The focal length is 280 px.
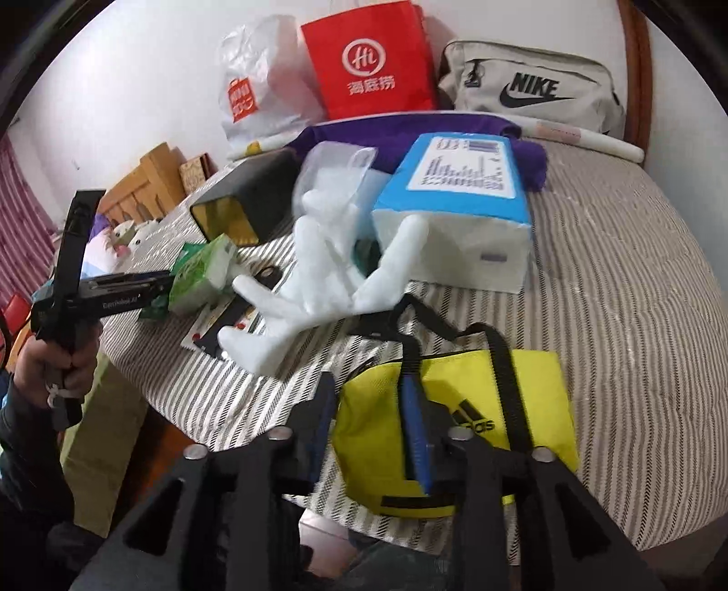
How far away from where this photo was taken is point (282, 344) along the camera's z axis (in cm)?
15.7

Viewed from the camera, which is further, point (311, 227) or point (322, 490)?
point (311, 227)

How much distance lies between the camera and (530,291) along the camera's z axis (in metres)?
0.164

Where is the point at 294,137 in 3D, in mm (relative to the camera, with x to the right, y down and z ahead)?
(-154, -350, 478)

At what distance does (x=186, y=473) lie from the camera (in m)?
0.054

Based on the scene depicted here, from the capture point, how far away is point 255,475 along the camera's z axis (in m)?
0.059

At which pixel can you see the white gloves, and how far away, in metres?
[319, 273], 0.154 metres

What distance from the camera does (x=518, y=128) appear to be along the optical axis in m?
0.305

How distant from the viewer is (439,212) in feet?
0.448

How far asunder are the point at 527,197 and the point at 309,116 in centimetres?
50.0

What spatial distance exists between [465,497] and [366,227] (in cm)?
16.5

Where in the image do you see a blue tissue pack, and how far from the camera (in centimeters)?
[460, 214], 13.3 centimeters

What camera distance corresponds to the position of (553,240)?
190 mm

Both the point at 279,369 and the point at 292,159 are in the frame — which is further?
the point at 292,159

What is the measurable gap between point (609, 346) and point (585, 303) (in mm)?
35

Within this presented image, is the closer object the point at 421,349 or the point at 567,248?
the point at 421,349

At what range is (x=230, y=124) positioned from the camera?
19.40 inches

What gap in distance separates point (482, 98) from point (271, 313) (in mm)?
493

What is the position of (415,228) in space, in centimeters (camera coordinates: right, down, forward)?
(2.3, -4.1, 13.9)
